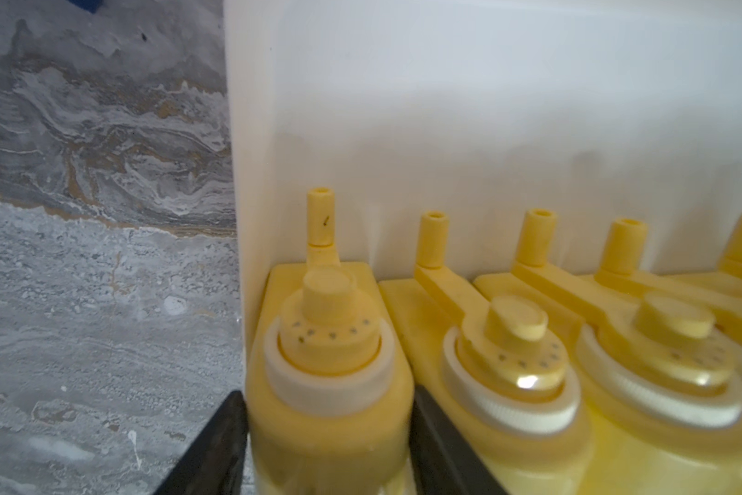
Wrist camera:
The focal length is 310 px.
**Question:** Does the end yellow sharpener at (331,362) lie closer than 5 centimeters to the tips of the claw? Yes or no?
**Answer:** Yes

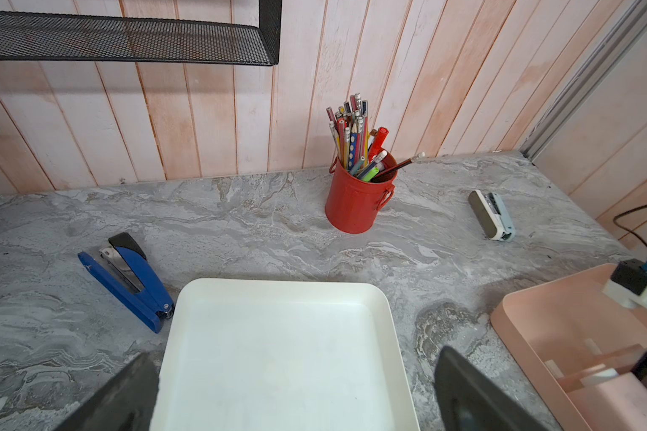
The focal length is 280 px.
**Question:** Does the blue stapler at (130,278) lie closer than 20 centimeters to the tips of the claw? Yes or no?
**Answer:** No

